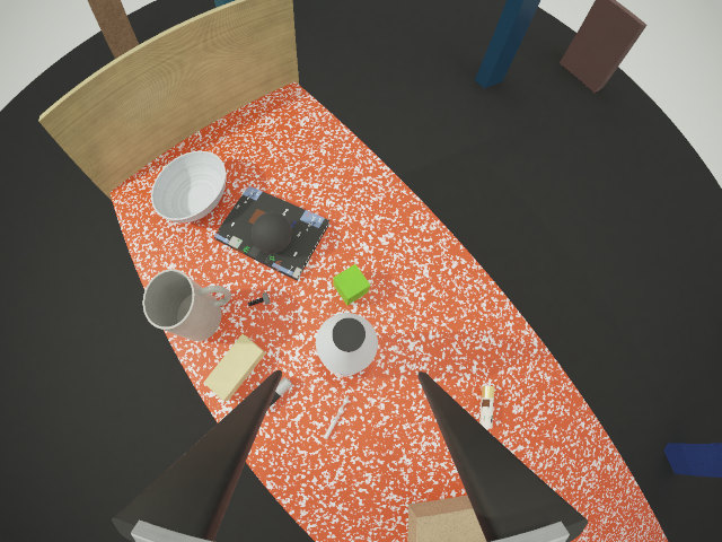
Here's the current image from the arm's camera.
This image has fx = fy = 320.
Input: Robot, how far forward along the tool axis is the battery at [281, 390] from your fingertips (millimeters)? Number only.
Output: 261
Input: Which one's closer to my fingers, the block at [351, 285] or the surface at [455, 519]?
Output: block at [351, 285]
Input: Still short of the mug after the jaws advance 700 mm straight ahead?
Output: nope
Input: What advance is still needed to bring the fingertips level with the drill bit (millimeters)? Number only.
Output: 255
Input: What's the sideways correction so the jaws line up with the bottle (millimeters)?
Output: 3 left
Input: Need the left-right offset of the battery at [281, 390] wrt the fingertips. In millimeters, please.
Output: 104 left
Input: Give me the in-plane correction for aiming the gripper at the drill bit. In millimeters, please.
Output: 25 left, then 203 down
